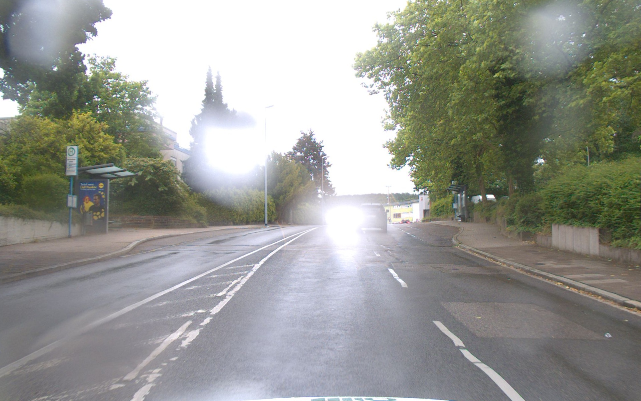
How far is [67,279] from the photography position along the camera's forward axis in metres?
11.3

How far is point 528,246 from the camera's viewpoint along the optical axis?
682 inches

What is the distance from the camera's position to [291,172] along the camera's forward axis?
64.4m

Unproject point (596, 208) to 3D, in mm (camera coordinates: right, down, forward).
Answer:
(7317, 295, 14582)

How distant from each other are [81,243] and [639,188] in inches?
689

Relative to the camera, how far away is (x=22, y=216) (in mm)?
18214

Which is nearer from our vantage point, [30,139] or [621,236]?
[621,236]

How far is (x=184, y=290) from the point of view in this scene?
31.2 ft

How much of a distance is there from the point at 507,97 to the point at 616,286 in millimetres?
15545

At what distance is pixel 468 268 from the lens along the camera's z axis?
513 inches

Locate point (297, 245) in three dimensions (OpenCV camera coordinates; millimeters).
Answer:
(-1052, 1709, 20022)

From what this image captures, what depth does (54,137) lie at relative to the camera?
2649cm

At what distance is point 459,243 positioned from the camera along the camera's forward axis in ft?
66.7

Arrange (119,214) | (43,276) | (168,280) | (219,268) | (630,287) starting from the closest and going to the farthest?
(630,287)
(168,280)
(43,276)
(219,268)
(119,214)

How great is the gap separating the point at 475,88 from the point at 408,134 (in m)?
14.0

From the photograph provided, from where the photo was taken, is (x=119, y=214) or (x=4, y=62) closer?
(x=4, y=62)

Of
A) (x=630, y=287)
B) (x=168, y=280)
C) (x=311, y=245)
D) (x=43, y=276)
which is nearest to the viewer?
(x=630, y=287)

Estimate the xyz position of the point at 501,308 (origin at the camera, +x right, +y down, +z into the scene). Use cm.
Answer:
(264, 159, 809)

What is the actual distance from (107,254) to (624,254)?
44.8ft

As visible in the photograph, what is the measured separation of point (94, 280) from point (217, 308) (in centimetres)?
439

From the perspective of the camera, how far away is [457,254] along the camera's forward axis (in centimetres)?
1728

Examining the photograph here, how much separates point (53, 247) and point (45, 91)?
4791 mm

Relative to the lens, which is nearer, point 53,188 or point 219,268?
point 219,268
